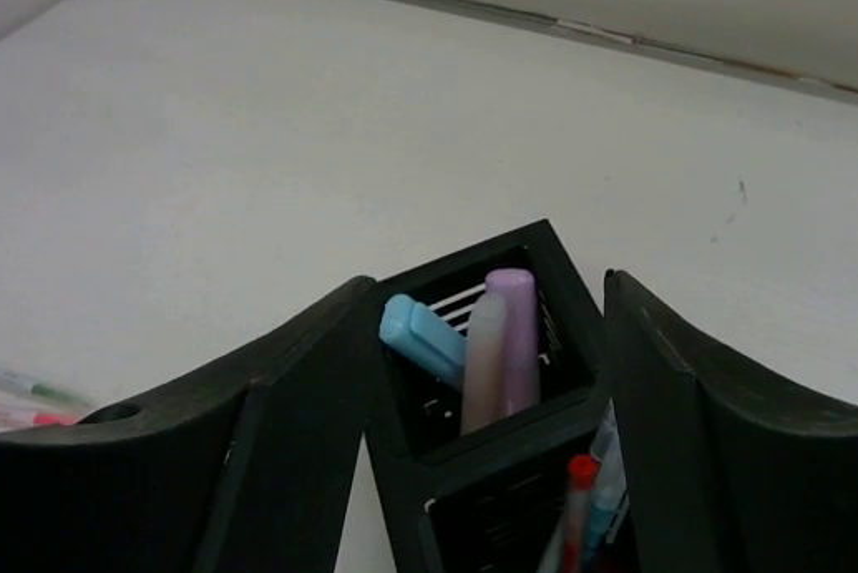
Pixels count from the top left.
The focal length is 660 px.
To line up with the red pen near (583, 467), the gripper must shift right.
The distance from the fingertips to the purple pen near (516, 284) is 5.6 inches.
